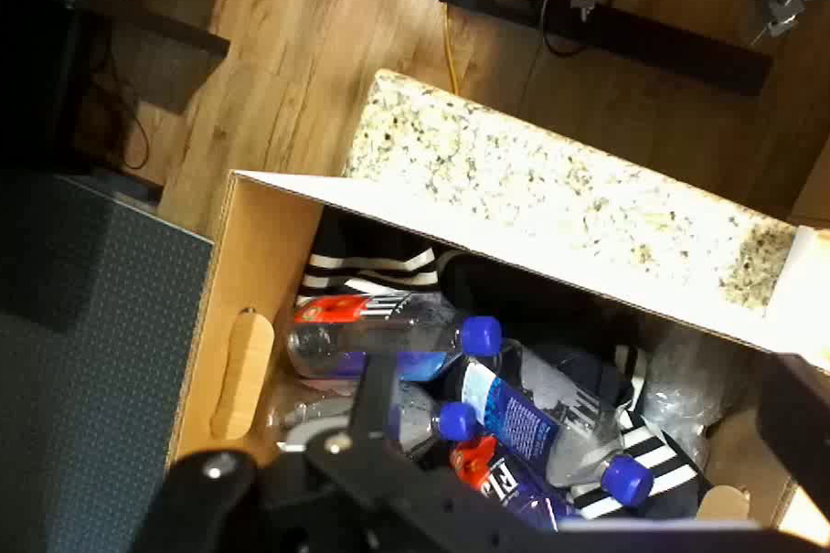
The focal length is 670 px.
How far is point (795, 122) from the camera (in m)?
1.398
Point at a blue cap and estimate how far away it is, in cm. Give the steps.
Pixel: (627, 478)
Endpoints: (608, 467), (647, 495)
Apparent size = √((647 − 608)² + (495 − 467)²) = 48 px
Real size ≈ 3.2 cm
Distance = focal length × real size ÷ apparent size = 670 × 3.2 ÷ 48 = 44.7 cm
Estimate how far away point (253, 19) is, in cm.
156.8
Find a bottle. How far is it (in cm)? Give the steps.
Pixel: (408, 323)
Endpoints: (290, 331), (500, 340)
Apparent size = √((500 − 290)² + (340 − 331)²) = 210 px
Real size ≈ 17.6 cm
Distance = focal length × real size ÷ apparent size = 670 × 17.6 ÷ 210 = 56.2 cm
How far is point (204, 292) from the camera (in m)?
0.446
